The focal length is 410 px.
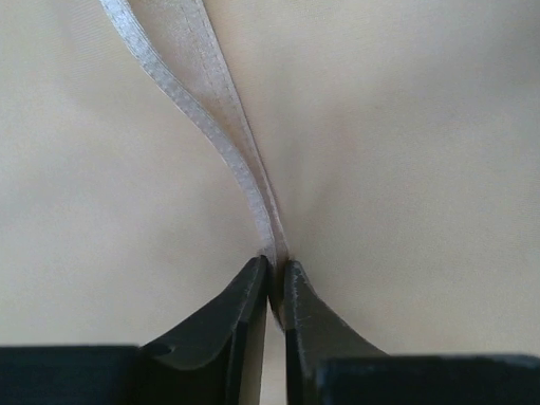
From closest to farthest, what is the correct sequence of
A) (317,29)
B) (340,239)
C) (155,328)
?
1. (317,29)
2. (340,239)
3. (155,328)

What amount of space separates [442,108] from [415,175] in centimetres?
2.3

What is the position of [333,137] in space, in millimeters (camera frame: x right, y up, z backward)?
(21, 21, -133)

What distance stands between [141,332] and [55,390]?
14.4cm

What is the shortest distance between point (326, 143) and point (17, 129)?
10.6cm

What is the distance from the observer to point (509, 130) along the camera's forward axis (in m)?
0.12

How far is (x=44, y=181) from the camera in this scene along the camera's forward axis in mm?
151

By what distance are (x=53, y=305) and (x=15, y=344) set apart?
3.5 centimetres

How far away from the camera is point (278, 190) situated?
5.57 inches

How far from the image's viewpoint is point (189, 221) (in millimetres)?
150

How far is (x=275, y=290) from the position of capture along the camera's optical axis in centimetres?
11.1

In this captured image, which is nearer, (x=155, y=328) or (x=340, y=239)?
(x=340, y=239)

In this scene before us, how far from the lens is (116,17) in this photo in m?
0.13

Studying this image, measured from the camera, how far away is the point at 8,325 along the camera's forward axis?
0.17 meters

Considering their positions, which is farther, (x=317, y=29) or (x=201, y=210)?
(x=201, y=210)

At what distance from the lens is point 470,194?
13.3cm

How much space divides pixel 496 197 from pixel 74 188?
0.479 feet

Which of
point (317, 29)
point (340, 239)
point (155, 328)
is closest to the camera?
point (317, 29)

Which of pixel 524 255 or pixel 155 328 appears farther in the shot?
pixel 155 328

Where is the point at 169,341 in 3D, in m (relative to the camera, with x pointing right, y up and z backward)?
(-0.019, -0.026, -0.079)

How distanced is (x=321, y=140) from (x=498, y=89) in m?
0.06

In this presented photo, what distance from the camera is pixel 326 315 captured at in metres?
0.09

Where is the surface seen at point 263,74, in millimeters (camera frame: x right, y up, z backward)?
(-2, 40, -130)
